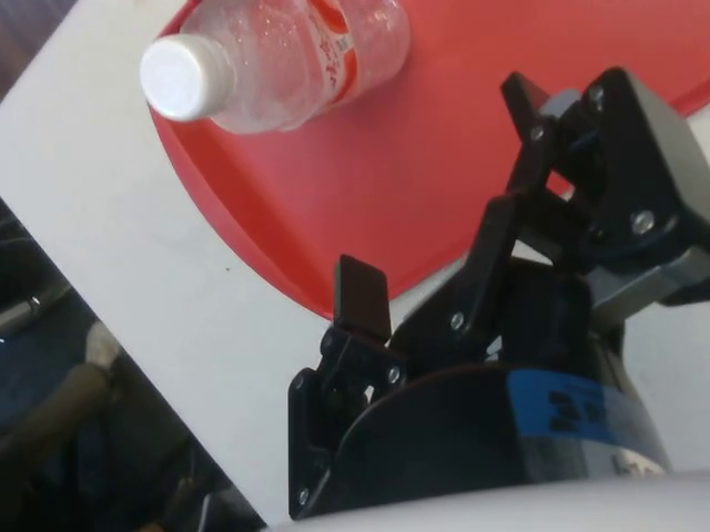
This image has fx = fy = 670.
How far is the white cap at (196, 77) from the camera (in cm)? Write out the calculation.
Physical span ≈ 3.7 cm
Endpoints: (140, 77), (235, 77)
Span in the image = 235 - 140 = 95 px
Distance = focal length * physical span / span in the image = 670 * 3.7 / 95 = 26.1 cm
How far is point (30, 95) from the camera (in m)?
0.589
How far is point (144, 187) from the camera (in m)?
0.582
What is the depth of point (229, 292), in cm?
59.2
